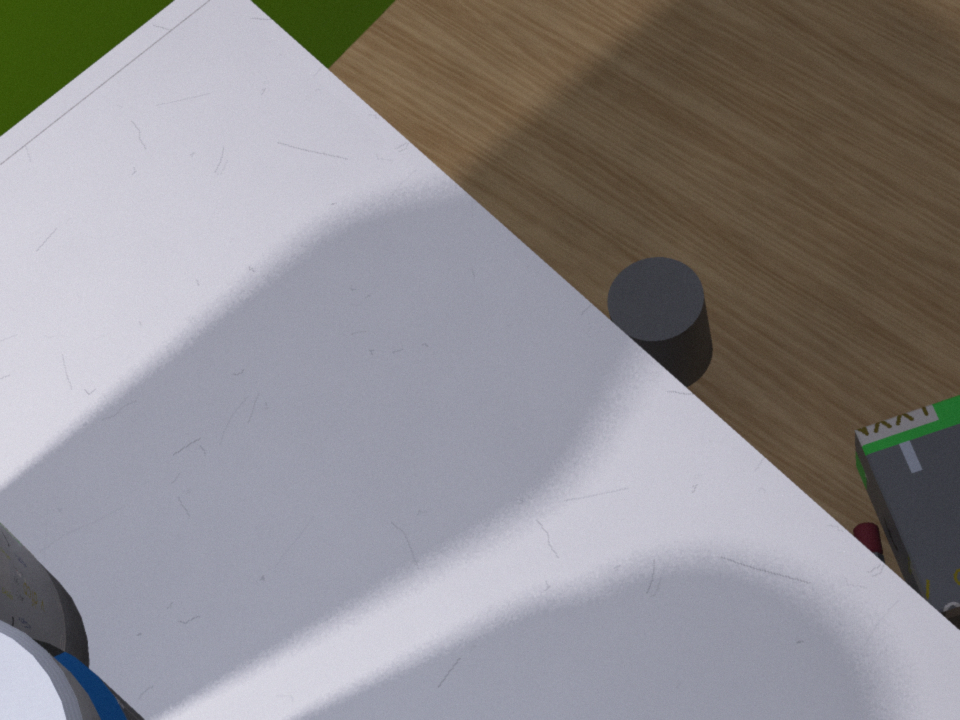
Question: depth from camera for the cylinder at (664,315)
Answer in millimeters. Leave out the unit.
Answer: 688

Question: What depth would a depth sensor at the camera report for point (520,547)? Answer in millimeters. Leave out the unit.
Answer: 442

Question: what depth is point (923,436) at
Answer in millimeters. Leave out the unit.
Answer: 658

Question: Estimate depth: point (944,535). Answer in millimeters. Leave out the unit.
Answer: 640

